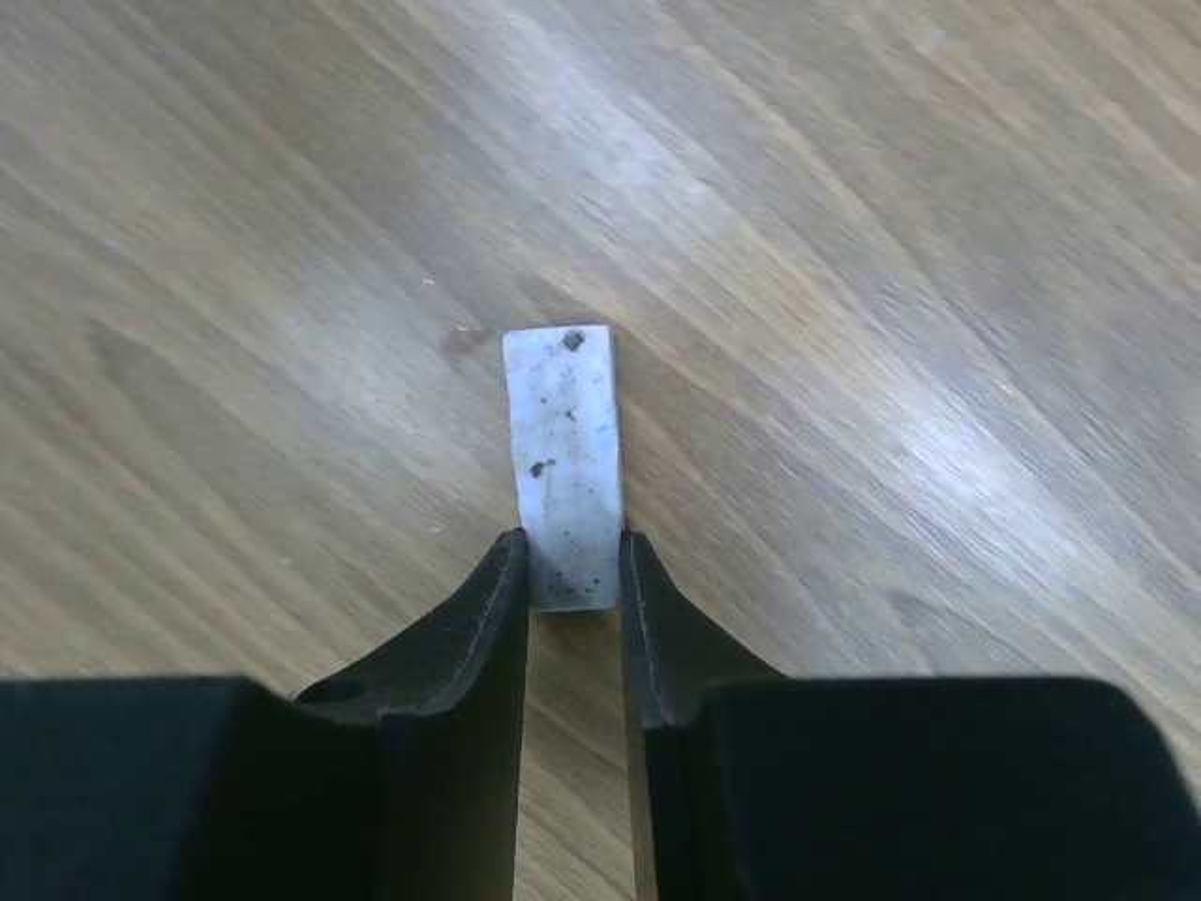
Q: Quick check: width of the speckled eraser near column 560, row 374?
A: 2.0 cm
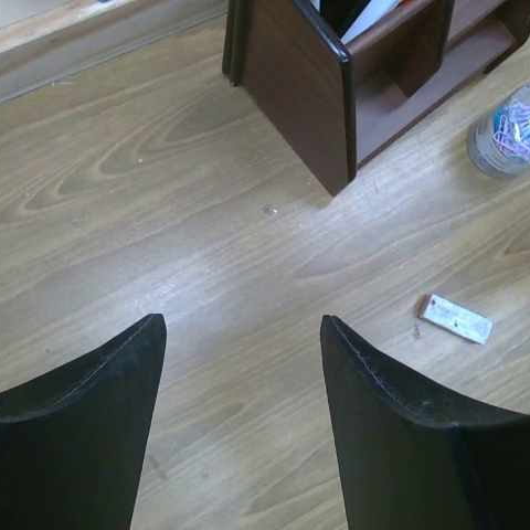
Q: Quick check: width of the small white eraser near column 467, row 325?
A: 2.2 cm
